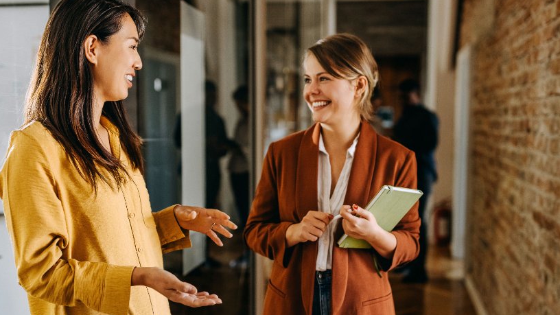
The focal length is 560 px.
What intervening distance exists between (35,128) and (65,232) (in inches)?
8.1

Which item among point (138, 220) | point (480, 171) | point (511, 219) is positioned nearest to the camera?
point (138, 220)

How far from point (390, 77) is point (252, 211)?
12331 millimetres

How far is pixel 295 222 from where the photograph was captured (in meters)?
1.63

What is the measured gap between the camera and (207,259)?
2497mm

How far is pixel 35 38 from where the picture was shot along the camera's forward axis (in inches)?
54.3

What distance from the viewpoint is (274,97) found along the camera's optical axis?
14.4ft

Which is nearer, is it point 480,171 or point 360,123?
point 360,123

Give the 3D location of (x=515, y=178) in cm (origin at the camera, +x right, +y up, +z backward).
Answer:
(131, -12, -312)

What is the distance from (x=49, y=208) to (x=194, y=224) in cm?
44

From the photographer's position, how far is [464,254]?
207 inches

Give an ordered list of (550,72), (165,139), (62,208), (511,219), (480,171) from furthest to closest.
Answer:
(480,171) > (511,219) > (550,72) > (165,139) > (62,208)

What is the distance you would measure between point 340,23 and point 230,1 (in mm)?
7668

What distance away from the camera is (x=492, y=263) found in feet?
12.7

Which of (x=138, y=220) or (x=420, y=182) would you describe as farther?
(x=420, y=182)

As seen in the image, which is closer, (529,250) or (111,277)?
(111,277)

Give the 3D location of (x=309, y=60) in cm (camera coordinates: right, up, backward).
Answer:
(9, 28, -164)

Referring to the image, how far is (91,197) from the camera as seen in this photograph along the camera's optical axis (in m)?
1.14

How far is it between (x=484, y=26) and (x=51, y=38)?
4.07 metres

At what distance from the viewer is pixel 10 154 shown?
1042mm

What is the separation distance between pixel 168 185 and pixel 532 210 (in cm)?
173

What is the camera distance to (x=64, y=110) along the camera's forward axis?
3.61 feet

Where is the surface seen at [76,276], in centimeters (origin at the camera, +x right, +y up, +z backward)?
(-39, -23, -106)
